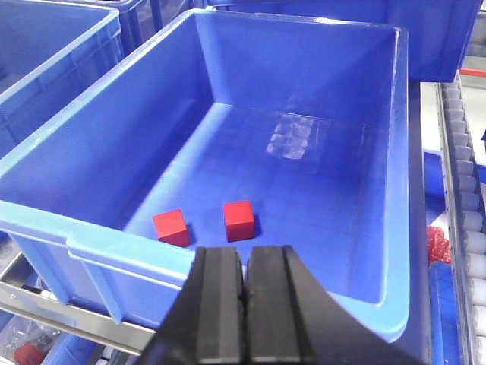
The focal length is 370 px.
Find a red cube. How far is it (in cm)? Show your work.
Pixel: (238, 213)
Edges: (237, 202), (242, 239)
Span in pixels = sqrt((242 - 237)**2 + (239 - 202)**2) = 37 px
True span ~ 4.6 cm
Depth = focal length * true span / span in pixels = 370 * 4.6 / 37 = 46.0 cm
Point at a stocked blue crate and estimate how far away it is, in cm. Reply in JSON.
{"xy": [74, 57], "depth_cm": 53.9}
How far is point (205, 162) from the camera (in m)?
0.594
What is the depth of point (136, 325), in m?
0.387
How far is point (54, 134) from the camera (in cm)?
38.3
